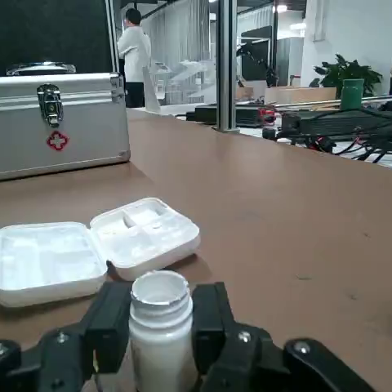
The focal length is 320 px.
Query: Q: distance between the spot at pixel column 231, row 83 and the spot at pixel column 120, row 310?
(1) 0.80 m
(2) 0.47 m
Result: (1)
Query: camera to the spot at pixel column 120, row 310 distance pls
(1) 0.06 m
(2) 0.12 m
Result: (2)
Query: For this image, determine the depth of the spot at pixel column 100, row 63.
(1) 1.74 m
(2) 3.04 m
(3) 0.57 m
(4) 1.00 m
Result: (1)
